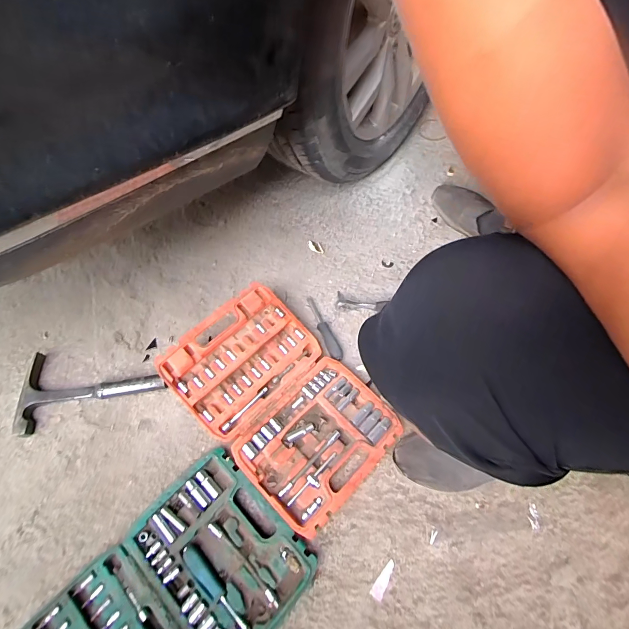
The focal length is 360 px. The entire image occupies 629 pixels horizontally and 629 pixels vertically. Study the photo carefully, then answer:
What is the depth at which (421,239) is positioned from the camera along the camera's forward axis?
2.792 feet

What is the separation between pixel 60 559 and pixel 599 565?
0.847m

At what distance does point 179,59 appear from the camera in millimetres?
359

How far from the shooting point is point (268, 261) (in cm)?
82.7

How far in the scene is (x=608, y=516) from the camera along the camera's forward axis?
601mm

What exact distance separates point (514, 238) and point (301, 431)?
50.3 cm

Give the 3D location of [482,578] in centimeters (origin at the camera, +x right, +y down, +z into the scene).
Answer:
(26.2, 41.2, 56.5)

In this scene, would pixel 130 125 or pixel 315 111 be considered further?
pixel 315 111

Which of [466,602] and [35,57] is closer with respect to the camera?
[35,57]

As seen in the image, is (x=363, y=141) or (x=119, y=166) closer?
(x=119, y=166)

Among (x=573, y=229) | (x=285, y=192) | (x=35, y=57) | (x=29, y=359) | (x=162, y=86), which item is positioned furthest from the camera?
(x=285, y=192)

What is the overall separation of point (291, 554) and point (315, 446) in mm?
162

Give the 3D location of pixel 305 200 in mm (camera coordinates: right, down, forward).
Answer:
(-23, -284, 907)

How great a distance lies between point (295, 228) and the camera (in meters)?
0.866

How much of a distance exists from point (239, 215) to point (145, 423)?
1.680 feet

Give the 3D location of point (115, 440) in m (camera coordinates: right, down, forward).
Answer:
(-0.359, 0.227, 0.651)

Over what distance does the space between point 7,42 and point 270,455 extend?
59.0 cm

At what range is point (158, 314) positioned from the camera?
2.488 ft

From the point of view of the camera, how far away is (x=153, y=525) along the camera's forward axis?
1.870 feet

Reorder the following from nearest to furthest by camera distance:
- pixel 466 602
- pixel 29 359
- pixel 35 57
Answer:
pixel 35 57
pixel 466 602
pixel 29 359

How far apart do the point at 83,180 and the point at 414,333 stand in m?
0.365

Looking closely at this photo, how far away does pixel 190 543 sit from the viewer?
0.563 m

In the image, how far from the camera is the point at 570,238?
8.22 inches
